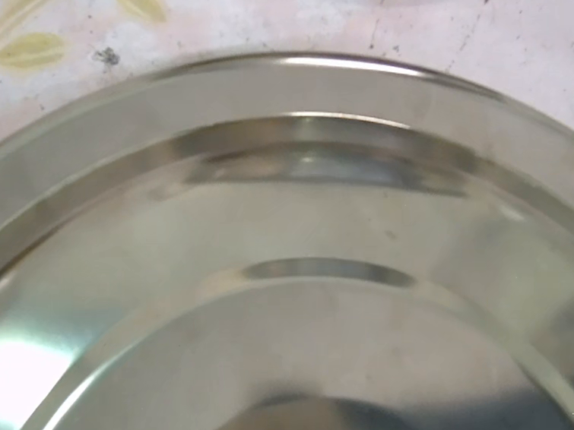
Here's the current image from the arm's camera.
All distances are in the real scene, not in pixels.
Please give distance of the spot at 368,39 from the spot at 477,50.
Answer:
4 centimetres.
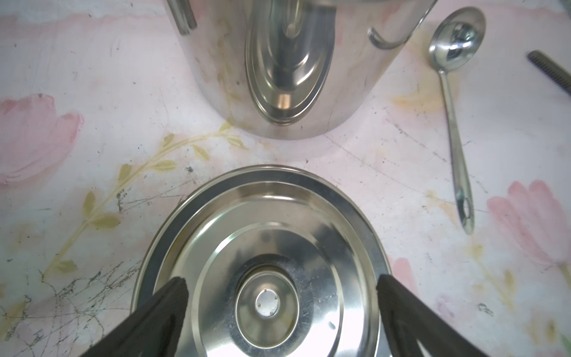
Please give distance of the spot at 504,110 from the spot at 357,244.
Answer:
30 centimetres.
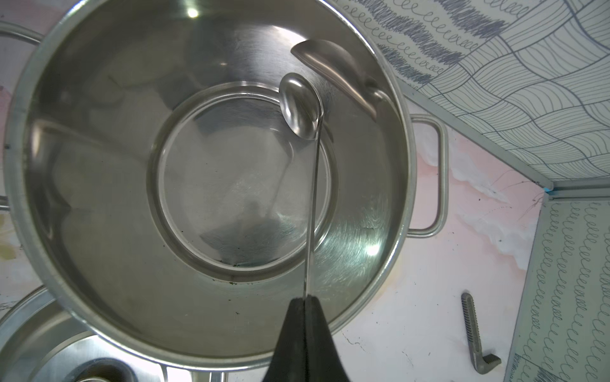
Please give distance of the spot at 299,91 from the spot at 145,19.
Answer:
13 centimetres.
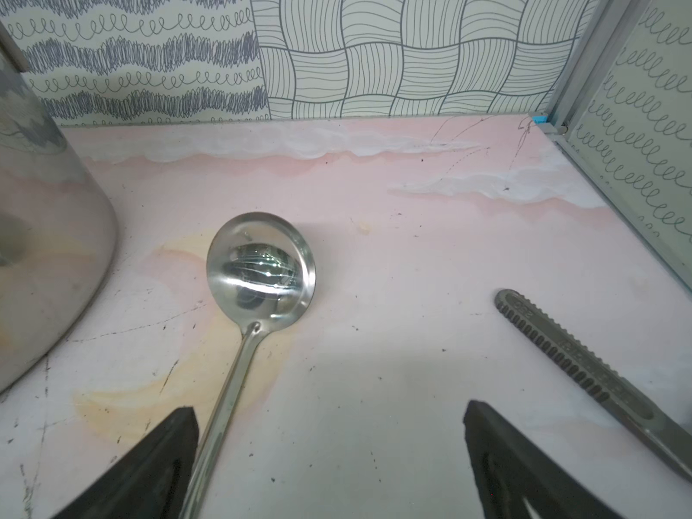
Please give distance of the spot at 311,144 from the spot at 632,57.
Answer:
36 centimetres.
